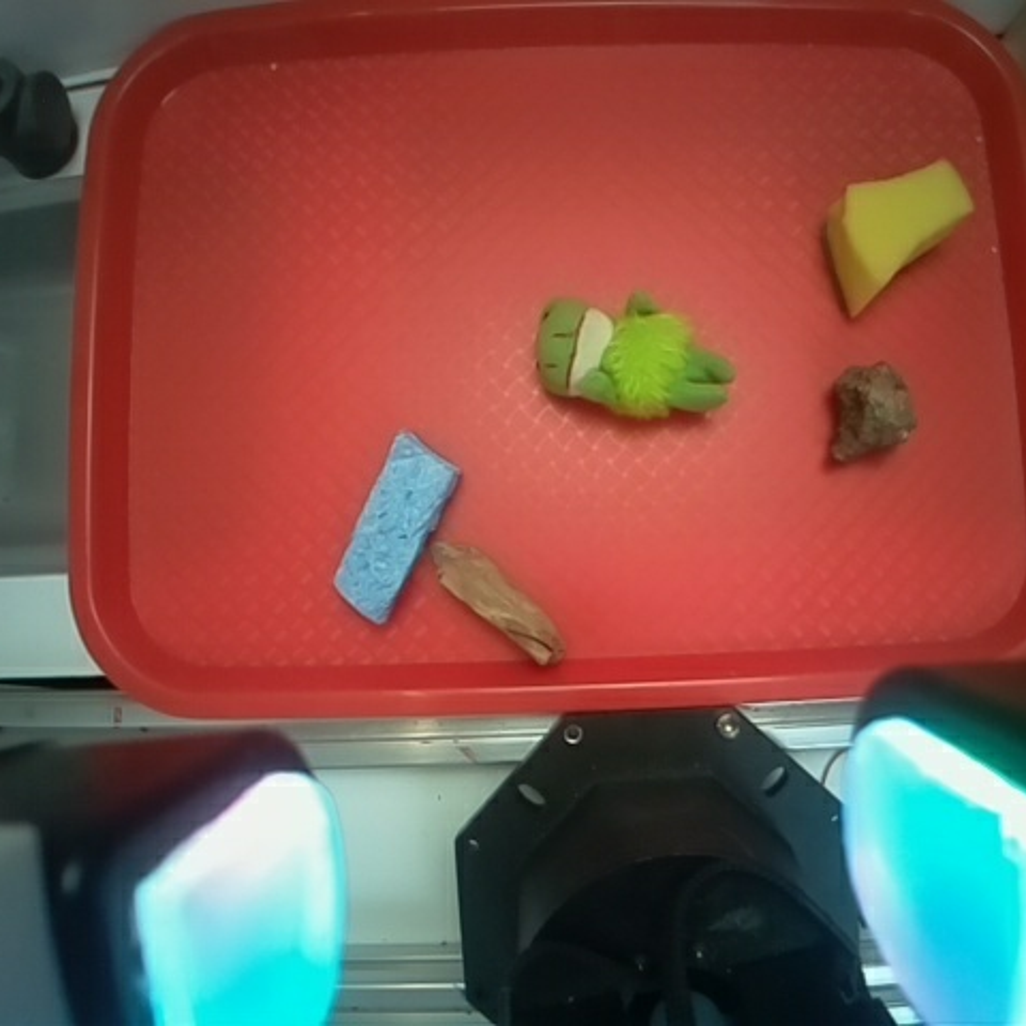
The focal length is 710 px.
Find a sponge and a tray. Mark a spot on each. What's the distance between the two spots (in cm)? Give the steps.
Sponge: pixel (896, 231), depth ≈ 26.7 cm
Tray: pixel (144, 426), depth ≈ 27.6 cm
Offset in the image plane ≈ 30.8 cm
Depth offset = 27.6 − 26.7 = 0.9 cm
Total distance = √(offset in the image plane² + depth offset²) = √(30.8² + 0.9²) = 30.8 cm
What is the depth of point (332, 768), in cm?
27.2
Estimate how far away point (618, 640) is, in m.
0.277
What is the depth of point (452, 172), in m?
0.286
